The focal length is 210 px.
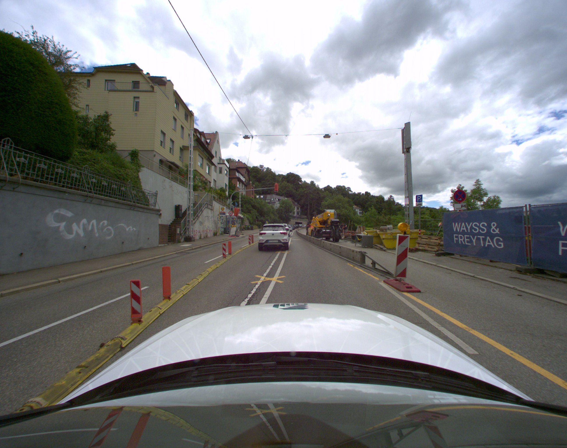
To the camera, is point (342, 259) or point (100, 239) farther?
point (100, 239)

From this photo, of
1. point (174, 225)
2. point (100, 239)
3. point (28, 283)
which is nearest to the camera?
point (28, 283)

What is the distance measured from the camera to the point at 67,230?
8.08m

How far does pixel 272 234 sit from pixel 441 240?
8613 millimetres

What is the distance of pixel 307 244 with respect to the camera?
15942mm

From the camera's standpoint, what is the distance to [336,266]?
745 centimetres

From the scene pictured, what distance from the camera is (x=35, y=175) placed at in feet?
25.8

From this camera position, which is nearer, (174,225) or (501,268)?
(501,268)

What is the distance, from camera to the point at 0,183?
6.21 meters

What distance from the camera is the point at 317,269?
702cm

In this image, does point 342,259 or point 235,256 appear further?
point 235,256

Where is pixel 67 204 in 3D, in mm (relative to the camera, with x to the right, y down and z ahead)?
(-8360, -674, 8074)

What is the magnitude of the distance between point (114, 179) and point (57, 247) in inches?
182

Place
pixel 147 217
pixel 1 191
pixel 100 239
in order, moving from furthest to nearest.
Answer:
pixel 147 217, pixel 100 239, pixel 1 191

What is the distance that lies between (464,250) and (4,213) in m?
15.8

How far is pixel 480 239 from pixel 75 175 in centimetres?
1589

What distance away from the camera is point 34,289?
5398mm

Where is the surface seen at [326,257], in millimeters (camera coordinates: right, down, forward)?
(1752, 1540, 9523)

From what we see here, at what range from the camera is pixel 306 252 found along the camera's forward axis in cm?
1119

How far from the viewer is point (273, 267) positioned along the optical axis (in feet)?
24.6

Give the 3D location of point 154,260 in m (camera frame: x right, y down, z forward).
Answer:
(-6.08, 1.69, 9.72)

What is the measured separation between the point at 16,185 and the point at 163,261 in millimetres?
4931

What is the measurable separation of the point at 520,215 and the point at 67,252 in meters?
15.7
